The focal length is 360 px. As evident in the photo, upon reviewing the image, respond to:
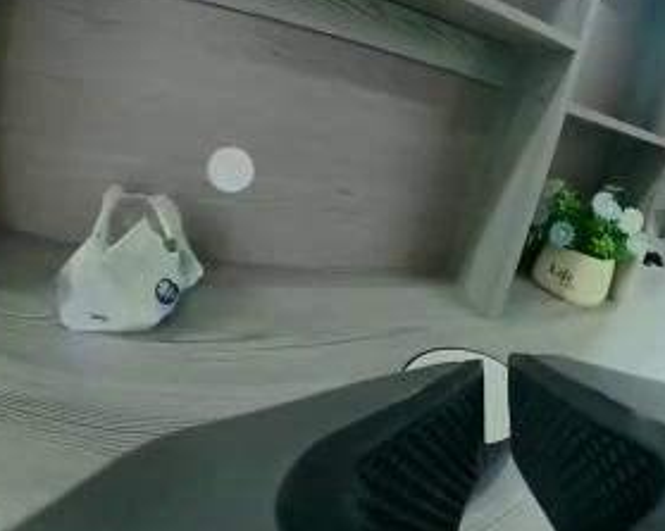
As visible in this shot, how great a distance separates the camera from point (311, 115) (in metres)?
0.394

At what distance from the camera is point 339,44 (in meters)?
0.353

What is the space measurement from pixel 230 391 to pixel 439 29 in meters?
0.405

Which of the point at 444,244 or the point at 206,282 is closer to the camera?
the point at 206,282

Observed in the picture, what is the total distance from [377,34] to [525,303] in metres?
0.397

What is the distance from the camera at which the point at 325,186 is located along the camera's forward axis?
438 mm

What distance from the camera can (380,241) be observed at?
0.485m

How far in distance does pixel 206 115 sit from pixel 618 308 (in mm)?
623

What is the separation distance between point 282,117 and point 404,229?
0.683ft

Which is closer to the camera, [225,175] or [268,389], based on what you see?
[268,389]

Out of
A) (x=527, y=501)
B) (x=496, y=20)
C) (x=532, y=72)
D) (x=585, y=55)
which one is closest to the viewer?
(x=527, y=501)

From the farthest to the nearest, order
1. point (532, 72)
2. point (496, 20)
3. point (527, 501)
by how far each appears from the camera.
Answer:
1. point (532, 72)
2. point (496, 20)
3. point (527, 501)

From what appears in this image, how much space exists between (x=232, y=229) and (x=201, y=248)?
44mm

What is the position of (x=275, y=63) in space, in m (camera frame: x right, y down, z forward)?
(-0.073, -0.203, 0.361)

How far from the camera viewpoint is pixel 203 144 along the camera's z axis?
39.8 centimetres

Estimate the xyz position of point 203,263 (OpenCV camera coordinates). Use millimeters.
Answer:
(-152, 0, 462)

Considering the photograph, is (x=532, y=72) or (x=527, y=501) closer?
(x=527, y=501)

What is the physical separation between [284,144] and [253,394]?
9.91 inches

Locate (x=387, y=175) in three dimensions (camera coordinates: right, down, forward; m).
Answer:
(0.063, -0.110, 0.439)

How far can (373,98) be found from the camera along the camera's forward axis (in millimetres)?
389

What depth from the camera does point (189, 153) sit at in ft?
1.319

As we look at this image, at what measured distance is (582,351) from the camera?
1.195ft

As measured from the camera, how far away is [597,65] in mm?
378
